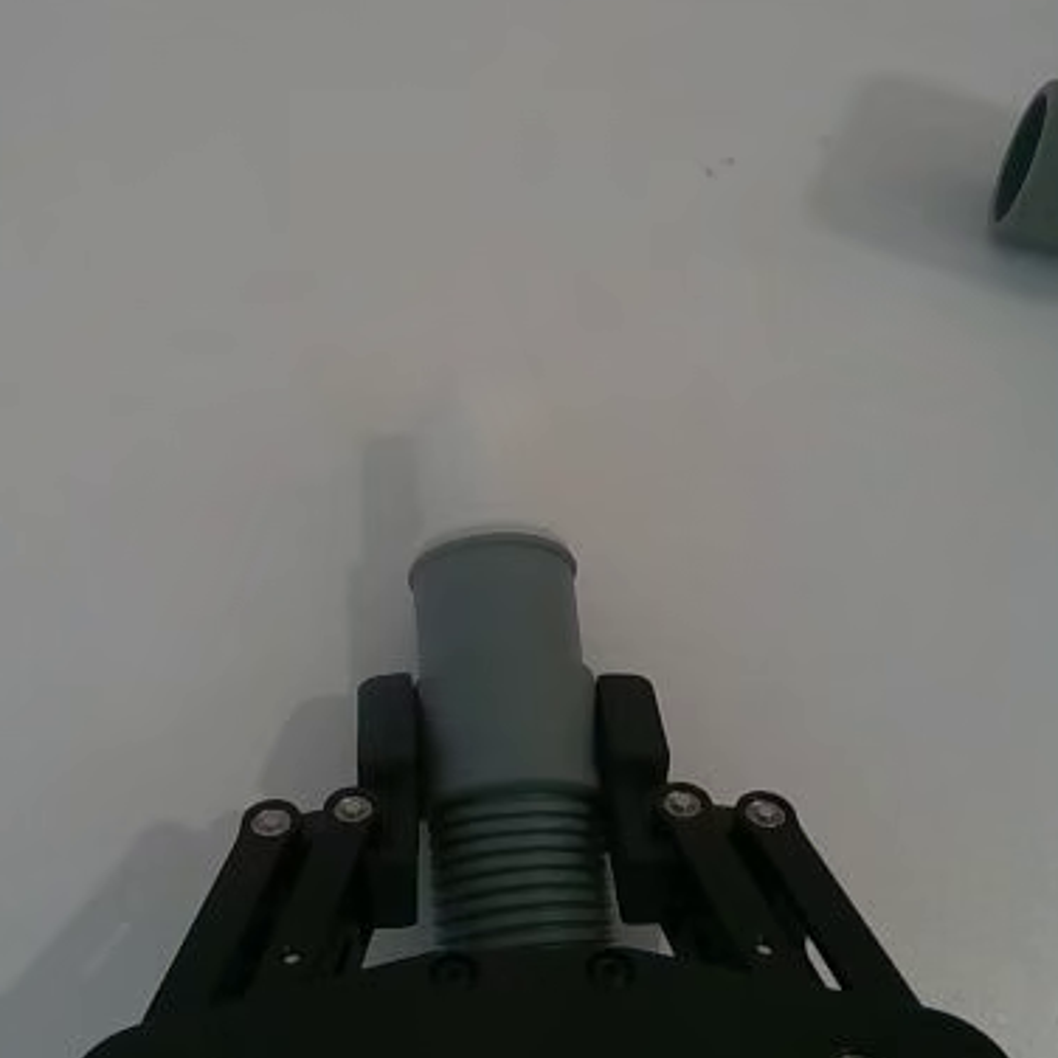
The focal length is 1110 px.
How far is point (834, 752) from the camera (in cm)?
18.8
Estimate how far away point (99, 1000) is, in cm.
16.4
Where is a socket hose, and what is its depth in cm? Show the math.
Position in the image: (505, 676)
Opposite edges: (425, 745), (591, 733)
Size in the image = √((591 - 425)² + (745 - 733)²) = 166 px
True size ≈ 2.4 cm
Depth = focal length × true size / size in the image = 1110 × 2.4 / 166 = 16.0 cm
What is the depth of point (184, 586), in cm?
19.0
